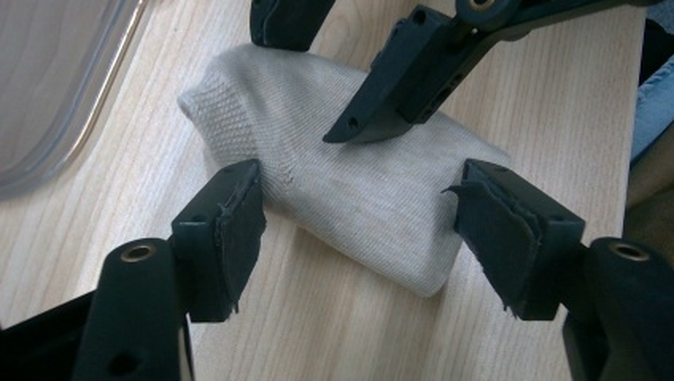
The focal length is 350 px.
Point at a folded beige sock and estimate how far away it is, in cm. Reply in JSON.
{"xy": [358, 186], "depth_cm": 9.8}
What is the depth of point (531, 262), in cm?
6.9
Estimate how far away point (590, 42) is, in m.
0.132
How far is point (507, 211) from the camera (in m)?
0.076
